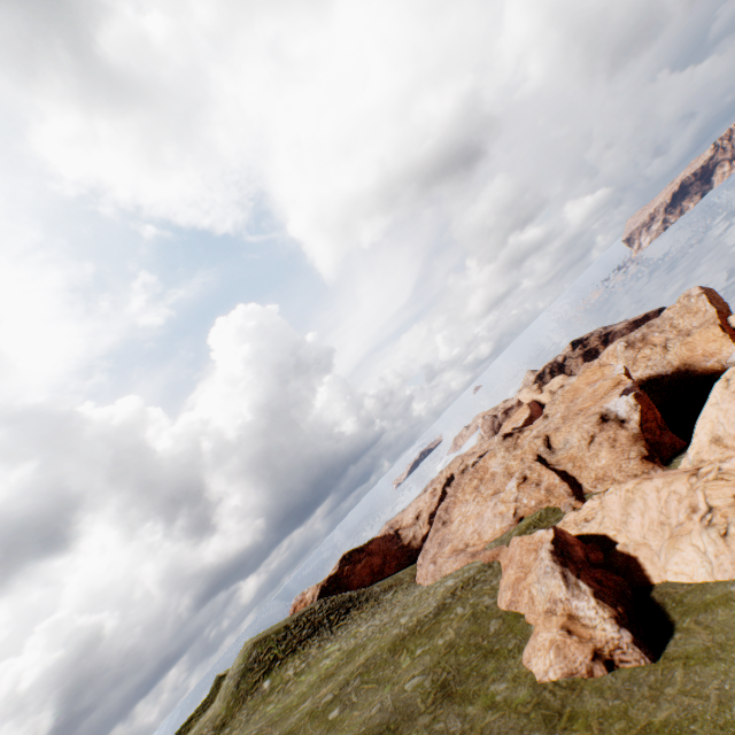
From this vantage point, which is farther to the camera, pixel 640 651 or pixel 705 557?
pixel 705 557

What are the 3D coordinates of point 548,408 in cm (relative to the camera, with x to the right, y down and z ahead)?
(3242, 731, 6588)

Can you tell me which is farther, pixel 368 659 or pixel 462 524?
pixel 462 524

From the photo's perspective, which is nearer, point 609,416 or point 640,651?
point 640,651

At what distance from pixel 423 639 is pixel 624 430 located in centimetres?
2578

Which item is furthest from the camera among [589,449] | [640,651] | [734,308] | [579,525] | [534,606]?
[734,308]

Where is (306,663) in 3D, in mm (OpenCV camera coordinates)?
(-6270, 30176, 37500)

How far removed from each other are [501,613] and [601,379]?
3891 centimetres

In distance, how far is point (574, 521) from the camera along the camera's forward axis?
27.2 meters

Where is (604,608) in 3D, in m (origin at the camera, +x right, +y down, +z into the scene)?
(9.97, 10.12, 15.45)

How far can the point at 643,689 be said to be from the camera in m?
12.2

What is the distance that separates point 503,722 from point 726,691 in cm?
753

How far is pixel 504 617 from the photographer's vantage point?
71.6 feet

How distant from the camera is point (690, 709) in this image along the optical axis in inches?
411

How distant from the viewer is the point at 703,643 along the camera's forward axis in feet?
41.0

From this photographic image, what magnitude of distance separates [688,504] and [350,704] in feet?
72.2

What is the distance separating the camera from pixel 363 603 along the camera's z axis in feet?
148

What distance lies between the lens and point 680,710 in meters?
10.6

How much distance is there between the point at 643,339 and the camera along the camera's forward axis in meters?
62.8

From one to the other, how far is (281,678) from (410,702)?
26.8 meters

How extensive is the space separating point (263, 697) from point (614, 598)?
118 feet

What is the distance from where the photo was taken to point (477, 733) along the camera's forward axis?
555 inches

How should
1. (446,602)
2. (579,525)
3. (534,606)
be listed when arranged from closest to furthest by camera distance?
1. (534,606)
2. (579,525)
3. (446,602)
